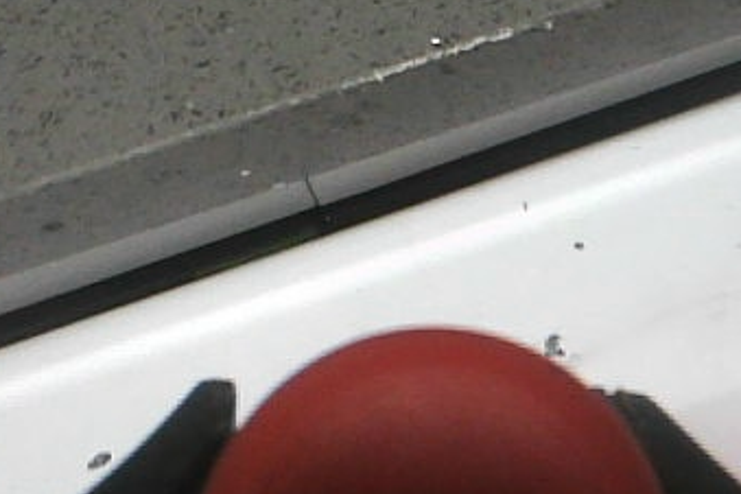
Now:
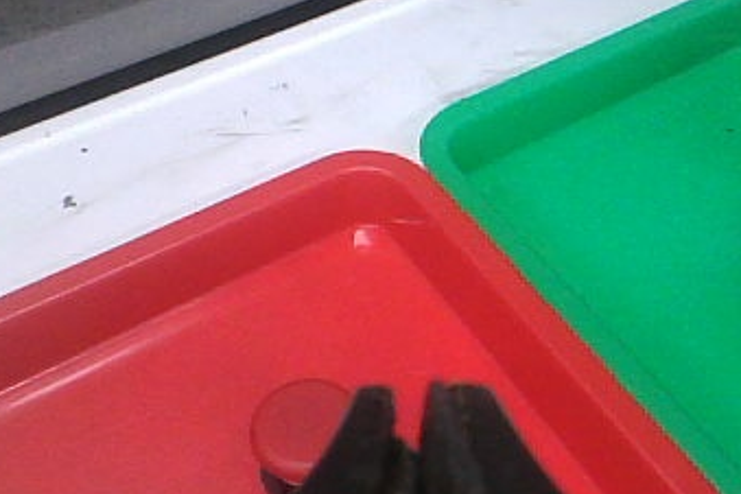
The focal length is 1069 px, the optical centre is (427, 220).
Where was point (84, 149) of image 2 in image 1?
[578, 244]
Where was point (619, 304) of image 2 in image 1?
out of view
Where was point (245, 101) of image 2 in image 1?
out of view
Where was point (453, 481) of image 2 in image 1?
on the gripper
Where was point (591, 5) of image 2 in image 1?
out of view
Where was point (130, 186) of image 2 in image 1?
[649, 338]
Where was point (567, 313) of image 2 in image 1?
out of view
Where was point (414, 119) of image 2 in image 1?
out of view
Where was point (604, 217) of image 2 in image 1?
out of view
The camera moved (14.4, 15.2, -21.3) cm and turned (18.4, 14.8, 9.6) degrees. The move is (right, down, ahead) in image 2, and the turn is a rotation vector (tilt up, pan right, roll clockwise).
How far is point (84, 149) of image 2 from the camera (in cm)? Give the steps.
In image 1: (578, 244)
Lens distortion: small
Without the rotation = (578, 244) rotated by (-18.4, -14.8, -9.6) degrees = (332, 598)
Parallax in y = 598 - 149 = 449 px
Pixels from centre = 598 - 220 = 378 px
Depth = (focal length * move down - pixels from centre * move ahead) / parallax = (1069 * 15.2 - 378 * (-21.3)) / 449 = (16248.8 - (-8051.4)) / 449 = 24300.2 / 449 = 54.1 cm
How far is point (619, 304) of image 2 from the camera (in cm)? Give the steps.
In image 1: out of view, so can't triangulate
Depth ~ 48.2 cm
